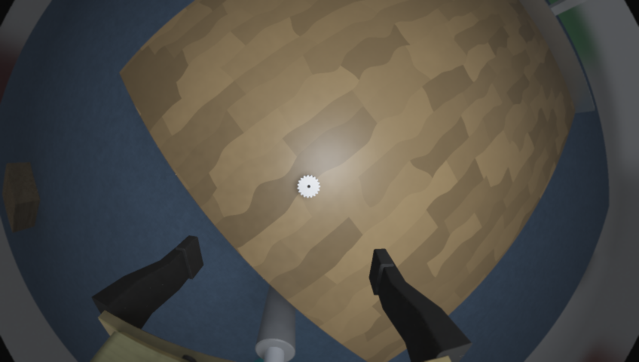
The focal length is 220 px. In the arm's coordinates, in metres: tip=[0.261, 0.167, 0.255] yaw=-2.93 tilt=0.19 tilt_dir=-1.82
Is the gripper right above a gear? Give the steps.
Gear: pixel (310, 189)
Going straight down, the gripper lands at: (293, 197)
Gap right in the picture ≈ 0.028 m
Gap up in the picture ≈ 0.016 m
Picture right, in the arm's axes = (cos(yaw), sin(yaw)) = (cos(-2.93), sin(-2.93)) = (-0.978, -0.210)
Picture up, in the arm's axes = (-sin(yaw), cos(yaw)) = (0.210, -0.978)
Move = gap right × picture right + gap up × picture up = 0.028 × (-0.978, -0.210) + 0.016 × (0.210, -0.978) = (-0.024, -0.022) m
New position = tip + move = (0.261, 0.167) + (-0.024, -0.022) = (0.237, 0.145) m
Distance to move = √((-0.024)² + (-0.022)²) = 0.033 m
Lined up (within 0.02 m)? 0.033 ≥ 0.02, so no
